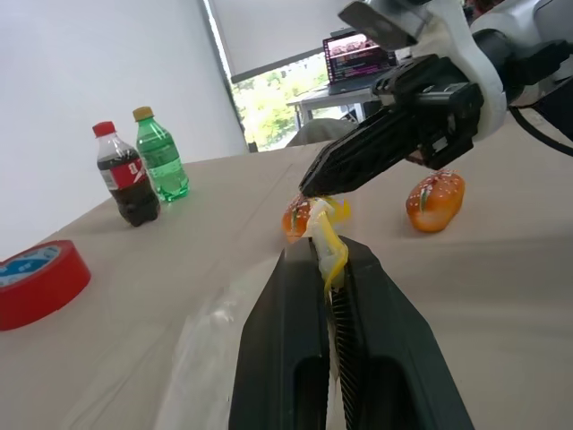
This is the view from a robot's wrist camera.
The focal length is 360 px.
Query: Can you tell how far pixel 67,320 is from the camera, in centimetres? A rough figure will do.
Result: 35 cm, roughly.
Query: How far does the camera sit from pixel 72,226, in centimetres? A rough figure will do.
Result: 61 cm, roughly.
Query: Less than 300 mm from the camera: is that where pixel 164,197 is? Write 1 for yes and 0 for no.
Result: 0
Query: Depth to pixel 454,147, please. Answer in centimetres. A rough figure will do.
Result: About 19 cm.
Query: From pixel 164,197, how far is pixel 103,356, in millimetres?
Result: approx 343 mm
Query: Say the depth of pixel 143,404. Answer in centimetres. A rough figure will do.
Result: It's 23 cm away.
